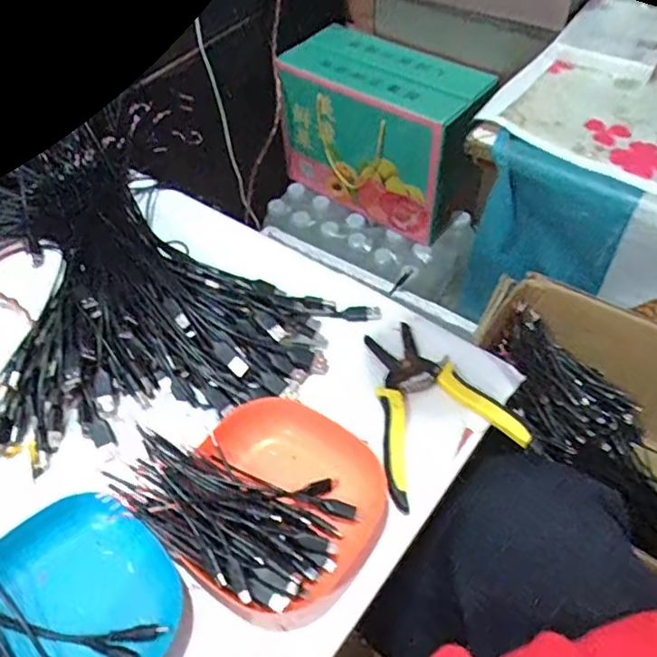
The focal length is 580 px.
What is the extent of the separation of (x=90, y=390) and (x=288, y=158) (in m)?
0.673

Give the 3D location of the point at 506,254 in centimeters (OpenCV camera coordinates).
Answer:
(24.1, -10.0, 78.5)

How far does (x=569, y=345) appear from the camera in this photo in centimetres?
72.8

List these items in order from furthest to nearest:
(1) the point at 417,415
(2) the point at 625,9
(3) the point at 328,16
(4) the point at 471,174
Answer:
(3) the point at 328,16 → (4) the point at 471,174 → (2) the point at 625,9 → (1) the point at 417,415

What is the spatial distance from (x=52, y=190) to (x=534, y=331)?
0.571 metres

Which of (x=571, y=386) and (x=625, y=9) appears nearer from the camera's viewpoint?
(x=571, y=386)

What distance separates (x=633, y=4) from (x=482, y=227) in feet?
1.068

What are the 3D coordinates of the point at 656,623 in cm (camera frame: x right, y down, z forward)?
(19.7, 17.6, 34.7)

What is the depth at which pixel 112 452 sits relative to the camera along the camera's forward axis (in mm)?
458

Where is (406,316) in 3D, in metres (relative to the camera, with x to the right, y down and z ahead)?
(0.072, -0.011, 0.535)

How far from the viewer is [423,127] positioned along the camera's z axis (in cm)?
82.3

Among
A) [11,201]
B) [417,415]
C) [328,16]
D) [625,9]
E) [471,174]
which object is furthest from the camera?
[328,16]

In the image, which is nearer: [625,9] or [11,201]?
[11,201]

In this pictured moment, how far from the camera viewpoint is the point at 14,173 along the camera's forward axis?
0.629 meters

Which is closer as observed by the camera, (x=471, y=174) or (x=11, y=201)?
(x=11, y=201)

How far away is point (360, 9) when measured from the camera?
97.3 cm

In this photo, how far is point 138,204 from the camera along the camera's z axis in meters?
0.644

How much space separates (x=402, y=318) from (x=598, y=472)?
0.910ft

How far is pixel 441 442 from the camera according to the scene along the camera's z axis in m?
0.453

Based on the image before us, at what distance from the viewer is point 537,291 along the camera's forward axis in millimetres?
707

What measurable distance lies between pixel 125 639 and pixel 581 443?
0.468m

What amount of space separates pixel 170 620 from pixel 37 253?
0.406 metres

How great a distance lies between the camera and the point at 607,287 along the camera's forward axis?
709 millimetres
